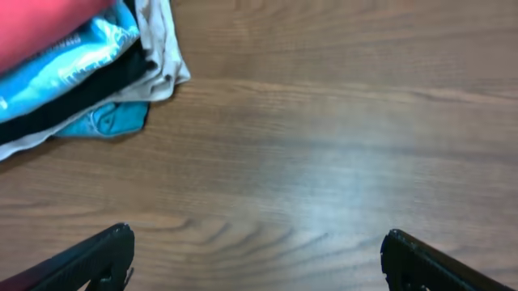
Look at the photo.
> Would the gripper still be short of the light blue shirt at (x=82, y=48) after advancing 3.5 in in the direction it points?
Yes.
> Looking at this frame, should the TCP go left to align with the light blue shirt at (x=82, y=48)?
Yes.
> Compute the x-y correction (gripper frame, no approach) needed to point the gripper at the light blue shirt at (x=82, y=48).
Left: 5.7 in, up: 2.0 in.
